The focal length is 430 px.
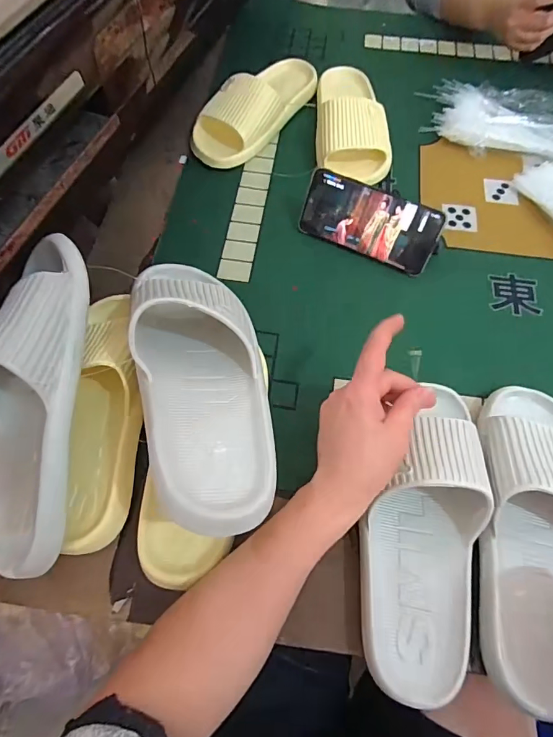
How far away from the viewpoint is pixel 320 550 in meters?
0.317

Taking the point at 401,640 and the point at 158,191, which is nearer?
the point at 401,640

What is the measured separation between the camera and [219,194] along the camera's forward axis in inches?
22.94

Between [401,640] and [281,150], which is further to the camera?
[281,150]

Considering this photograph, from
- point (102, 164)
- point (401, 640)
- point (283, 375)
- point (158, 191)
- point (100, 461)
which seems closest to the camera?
point (401, 640)

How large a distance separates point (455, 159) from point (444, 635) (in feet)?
1.927

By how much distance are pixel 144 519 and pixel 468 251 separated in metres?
0.482

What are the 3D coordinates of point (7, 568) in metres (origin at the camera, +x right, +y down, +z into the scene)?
(-0.211, 0.157, 0.338)

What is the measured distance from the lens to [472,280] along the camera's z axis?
20.48 inches

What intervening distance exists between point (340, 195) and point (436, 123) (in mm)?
245

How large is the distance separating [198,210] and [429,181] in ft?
1.053

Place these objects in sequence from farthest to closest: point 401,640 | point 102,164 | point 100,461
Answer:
1. point 102,164
2. point 100,461
3. point 401,640

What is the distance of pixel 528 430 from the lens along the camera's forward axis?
0.380 meters

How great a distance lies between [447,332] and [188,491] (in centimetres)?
37.5

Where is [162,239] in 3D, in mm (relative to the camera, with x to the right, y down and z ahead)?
(-144, -162, 546)

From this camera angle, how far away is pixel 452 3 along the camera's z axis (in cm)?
72.2

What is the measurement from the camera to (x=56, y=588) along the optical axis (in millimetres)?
379

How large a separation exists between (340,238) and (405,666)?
1.439ft

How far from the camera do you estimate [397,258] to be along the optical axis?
516mm

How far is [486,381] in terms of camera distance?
50.0cm

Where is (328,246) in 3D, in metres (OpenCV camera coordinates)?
(0.066, -0.153, 0.542)

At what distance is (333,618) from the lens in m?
0.359

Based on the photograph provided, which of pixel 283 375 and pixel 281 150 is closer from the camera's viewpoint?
pixel 283 375
